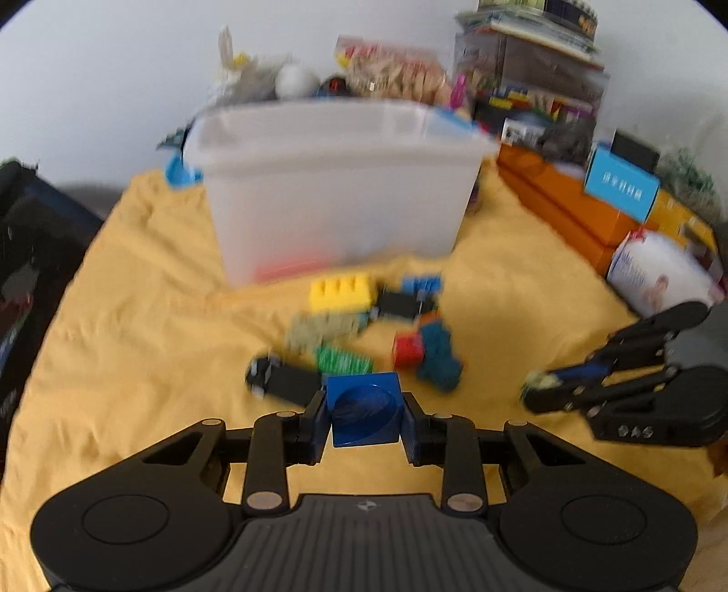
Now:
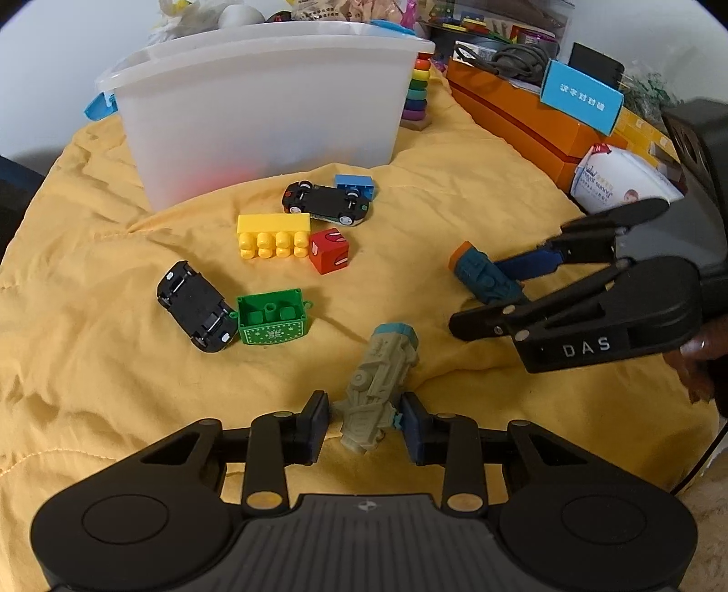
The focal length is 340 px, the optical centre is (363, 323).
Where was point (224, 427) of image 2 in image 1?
hidden
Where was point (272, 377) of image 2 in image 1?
[363, 463]
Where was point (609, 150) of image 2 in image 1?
[644, 237]
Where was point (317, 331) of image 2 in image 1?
hidden
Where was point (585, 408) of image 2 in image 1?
hidden
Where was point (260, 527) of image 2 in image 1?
on the gripper
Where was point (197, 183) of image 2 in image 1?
[277, 265]
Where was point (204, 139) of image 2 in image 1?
[288, 226]
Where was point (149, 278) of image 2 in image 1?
[237, 360]
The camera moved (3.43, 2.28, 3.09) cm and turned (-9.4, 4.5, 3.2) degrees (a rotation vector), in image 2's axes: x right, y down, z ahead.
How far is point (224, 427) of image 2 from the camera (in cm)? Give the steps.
In image 1: hidden, so can't triangulate
Depth by eye ≈ 14.7 cm
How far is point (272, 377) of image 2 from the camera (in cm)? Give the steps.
In image 1: (363, 463)
Lens distortion: too large to triangulate
Depth by eye ≈ 16.5 cm
